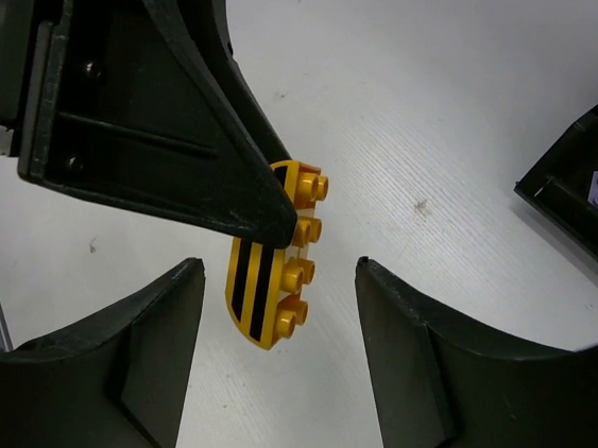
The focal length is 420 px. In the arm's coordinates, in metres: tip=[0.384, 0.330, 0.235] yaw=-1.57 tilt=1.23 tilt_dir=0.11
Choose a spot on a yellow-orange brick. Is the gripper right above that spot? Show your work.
Yellow-orange brick: pixel (266, 300)
Where the gripper would land: (277, 267)
Error right in the image ≈ -0.002 m
Error up in the image ≈ -0.013 m
Image right, in the arm's axes = (cos(yaw), sin(yaw)) = (cos(-1.57), sin(-1.57)) = (0.001, -1.000)
Image up, in the arm's axes = (-sin(yaw), cos(yaw)) = (1.000, 0.001)
Move = error right × image right + error up × image up = -0.002 × (0.001, -1.000) + (-0.013) × (1.000, 0.001) = (-0.013, 0.002) m
Goal = tip + move = (0.384, 0.330) + (-0.013, 0.002) = (0.371, 0.332) m
Distance to move = √((-0.013)² + 0.002²) = 0.013 m
Lined up (within 0.02 m)? 0.013 < 0.02, so yes
